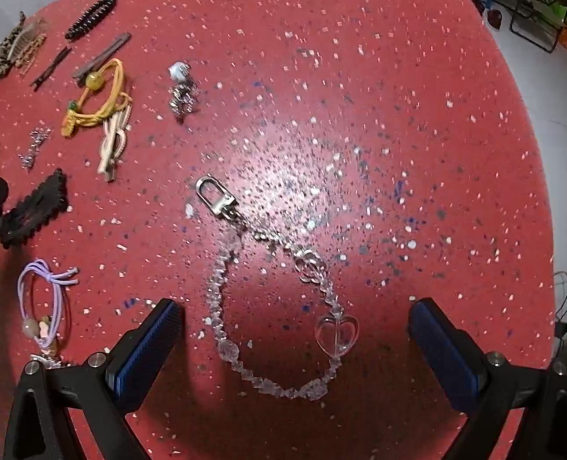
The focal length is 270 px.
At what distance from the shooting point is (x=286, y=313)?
11.4 cm

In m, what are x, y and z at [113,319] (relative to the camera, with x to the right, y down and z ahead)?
(-0.088, 0.047, 0.116)

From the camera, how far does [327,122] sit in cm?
12.7

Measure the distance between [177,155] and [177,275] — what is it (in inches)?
2.37

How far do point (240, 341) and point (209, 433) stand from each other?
0.187 ft

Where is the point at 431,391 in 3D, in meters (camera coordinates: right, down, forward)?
(0.073, 0.081, 0.103)

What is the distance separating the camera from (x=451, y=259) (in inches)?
4.46

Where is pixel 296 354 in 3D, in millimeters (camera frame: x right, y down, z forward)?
(5, 55, 110)

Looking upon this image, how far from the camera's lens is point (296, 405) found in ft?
0.348

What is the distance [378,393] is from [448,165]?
12.0 centimetres

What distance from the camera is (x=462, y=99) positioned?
12.8 centimetres

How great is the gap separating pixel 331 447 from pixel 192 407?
7.1 centimetres

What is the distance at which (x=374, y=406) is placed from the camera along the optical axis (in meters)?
0.104

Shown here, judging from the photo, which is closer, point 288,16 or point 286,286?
point 286,286

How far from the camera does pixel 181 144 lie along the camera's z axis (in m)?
0.130

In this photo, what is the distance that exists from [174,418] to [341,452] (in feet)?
0.281

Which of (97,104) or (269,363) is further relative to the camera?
(97,104)

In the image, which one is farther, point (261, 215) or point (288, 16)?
point (288, 16)

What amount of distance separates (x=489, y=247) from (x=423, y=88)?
99mm

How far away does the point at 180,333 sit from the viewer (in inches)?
4.39

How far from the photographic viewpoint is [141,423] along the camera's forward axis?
106 millimetres
